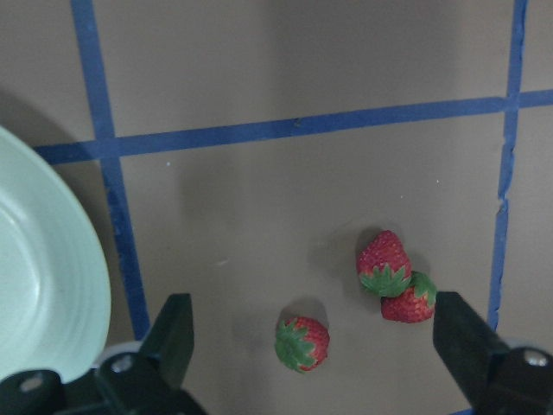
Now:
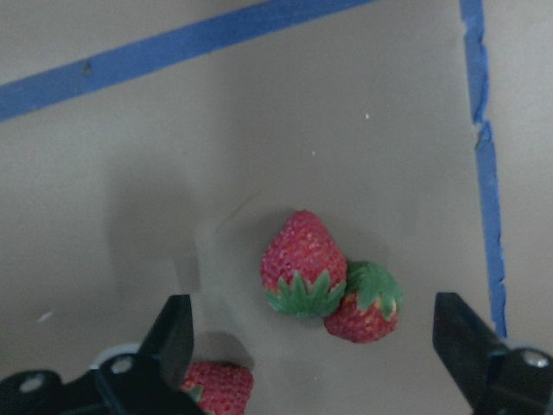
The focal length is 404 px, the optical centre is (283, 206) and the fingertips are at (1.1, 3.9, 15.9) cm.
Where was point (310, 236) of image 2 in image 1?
[394, 245]
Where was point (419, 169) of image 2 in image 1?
[460, 221]
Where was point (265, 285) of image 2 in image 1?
[363, 270]
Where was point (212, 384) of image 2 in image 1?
[314, 328]
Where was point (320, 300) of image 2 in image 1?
[396, 284]
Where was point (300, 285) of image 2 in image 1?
[388, 272]
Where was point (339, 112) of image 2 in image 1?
[421, 176]
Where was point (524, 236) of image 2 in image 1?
[516, 281]
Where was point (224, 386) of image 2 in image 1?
[320, 331]
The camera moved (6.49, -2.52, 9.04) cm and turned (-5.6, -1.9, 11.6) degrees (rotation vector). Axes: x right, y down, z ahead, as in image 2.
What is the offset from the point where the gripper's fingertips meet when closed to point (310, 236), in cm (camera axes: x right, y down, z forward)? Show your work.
Same point in image 1: (394, 245)
Lens distortion: small
With the camera's turn undone = (394, 245) rotated by (5.6, 1.9, -11.6) degrees = (410, 181)
Parallax in x = 410 - 310 = 100 px
Pixels from centre = 410 - 283 = 127 px
Depth = (focal length * move right - pixels from centre * move ahead) / parallax = (404 * 6.49 - 127 * 9.04) / 100 = (2621.96 - 1148.08) / 100 = 1473.88 / 100 = 14.7 cm
Right of the camera = (x - centre x) * depth / focal length = (310 - 283) * 14.7 / 404 = 1.0 cm
Down from the camera = (y - centre y) * depth / focal length = (236 - 206) * 14.7 / 404 = 1.1 cm
From the fingertips = (right, down, depth) - fingertips = (1.0, 1.1, 14.7) - (1.1, 3.9, 15.9) = (-0.1, -2.8, -1.2) cm
Between the fingers? no
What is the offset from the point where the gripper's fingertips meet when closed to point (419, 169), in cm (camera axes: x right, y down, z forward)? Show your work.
Same point in image 1: (460, 221)
Lens distortion: small
With the camera's turn undone = (460, 221) rotated by (5.6, 1.9, -11.6) degrees = (473, 144)
Parallax in x = 473 - 419 = 54 px
Pixels from centre = 473 - 283 = 190 px
Depth = (focal length * move right - pixels from centre * move ahead) / parallax = (404 * 6.49 - 190 * 9.04) / 54 = (2621.96 - 1717.6) / 54 = 904.36 / 54 = 16.7 cm
Right of the camera = (x - centre x) * depth / focal length = (419 - 283) * 16.7 / 404 = 5.6 cm
Down from the camera = (y - centre y) * depth / focal length = (169 - 206) * 16.7 / 404 = -1.5 cm
From the fingertips = (right, down, depth) - fingertips = (5.6, -1.5, 16.7) - (1.1, 3.9, 15.9) = (4.5, -5.4, 0.8) cm
Between the fingers? no
